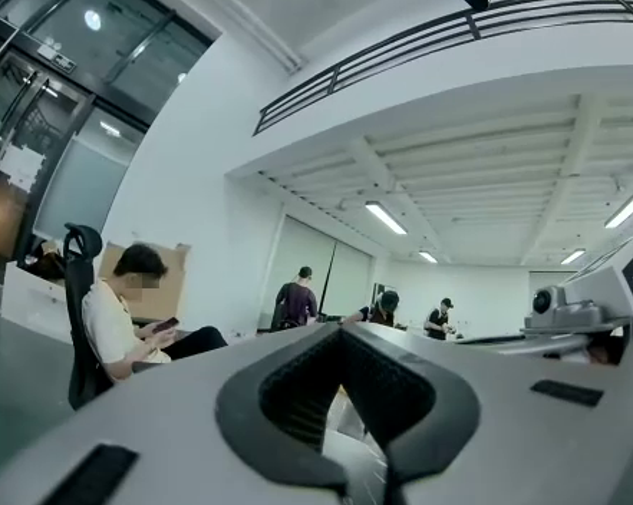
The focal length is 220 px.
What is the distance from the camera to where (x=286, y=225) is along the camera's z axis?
3.942 meters

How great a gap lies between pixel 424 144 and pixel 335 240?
3414 mm

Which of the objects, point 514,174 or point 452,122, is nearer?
point 452,122

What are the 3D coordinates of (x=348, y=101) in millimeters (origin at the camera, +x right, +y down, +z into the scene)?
(242, -1226, 1483)

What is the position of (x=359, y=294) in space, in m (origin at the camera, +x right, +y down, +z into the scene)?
(1.151, 1.164, 5.815)

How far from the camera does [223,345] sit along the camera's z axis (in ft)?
4.363

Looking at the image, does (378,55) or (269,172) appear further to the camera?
(269,172)

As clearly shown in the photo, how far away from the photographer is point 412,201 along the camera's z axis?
2.936 metres

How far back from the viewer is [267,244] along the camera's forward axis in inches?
141.70

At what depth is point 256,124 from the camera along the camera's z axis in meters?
3.130

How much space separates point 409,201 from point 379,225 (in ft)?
5.468

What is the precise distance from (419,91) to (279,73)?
3471mm

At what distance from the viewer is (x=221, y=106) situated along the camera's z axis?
2.682m

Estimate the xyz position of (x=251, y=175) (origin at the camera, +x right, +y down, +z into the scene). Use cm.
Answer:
(-103.1, -118.2, 320.7)

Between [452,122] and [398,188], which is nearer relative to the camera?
[452,122]

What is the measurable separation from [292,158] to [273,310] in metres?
2.686

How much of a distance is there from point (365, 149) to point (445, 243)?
3605mm

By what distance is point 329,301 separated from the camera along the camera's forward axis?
5.023 meters

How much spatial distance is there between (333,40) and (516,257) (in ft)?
20.551

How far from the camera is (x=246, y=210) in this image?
324.5 cm

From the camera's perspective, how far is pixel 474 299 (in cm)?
495.5

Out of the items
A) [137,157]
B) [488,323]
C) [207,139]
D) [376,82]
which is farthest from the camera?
[488,323]

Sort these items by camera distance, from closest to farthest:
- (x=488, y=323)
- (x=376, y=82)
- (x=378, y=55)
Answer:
(x=376, y=82) < (x=378, y=55) < (x=488, y=323)
